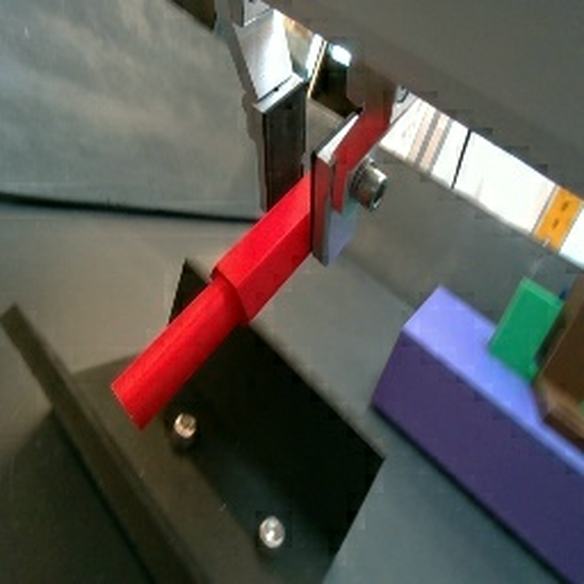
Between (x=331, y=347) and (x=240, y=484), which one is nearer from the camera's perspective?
(x=240, y=484)

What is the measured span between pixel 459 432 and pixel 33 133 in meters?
0.345

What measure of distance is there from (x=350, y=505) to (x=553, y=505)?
156 mm

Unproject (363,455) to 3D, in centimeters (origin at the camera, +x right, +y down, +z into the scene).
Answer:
(3.1, 4.9, 14.2)

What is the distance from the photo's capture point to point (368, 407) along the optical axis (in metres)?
0.268

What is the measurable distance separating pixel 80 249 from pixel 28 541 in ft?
0.554

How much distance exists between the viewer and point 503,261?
488mm

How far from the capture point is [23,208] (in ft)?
0.820

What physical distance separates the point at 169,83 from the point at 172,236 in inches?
6.06

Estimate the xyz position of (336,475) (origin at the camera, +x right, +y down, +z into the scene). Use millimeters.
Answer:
(21, 58, 149)

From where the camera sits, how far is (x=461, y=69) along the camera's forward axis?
6.2 centimetres

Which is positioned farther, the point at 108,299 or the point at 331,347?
the point at 331,347

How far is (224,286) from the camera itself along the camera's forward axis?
0.129 m

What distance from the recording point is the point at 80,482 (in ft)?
0.428

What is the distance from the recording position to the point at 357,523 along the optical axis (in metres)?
0.178

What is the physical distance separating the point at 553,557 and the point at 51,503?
0.272 metres

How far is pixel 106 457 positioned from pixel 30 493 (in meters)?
0.047

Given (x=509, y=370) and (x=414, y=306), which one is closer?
(x=509, y=370)

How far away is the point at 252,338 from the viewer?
0.165 meters

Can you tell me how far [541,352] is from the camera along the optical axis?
0.299 metres

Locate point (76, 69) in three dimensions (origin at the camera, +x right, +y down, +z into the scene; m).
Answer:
(-0.179, -0.143, 0.302)

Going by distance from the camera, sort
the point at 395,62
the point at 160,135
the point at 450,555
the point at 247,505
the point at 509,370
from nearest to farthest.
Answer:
the point at 395,62, the point at 247,505, the point at 450,555, the point at 509,370, the point at 160,135

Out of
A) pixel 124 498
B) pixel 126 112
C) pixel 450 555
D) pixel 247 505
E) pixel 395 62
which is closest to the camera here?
pixel 395 62
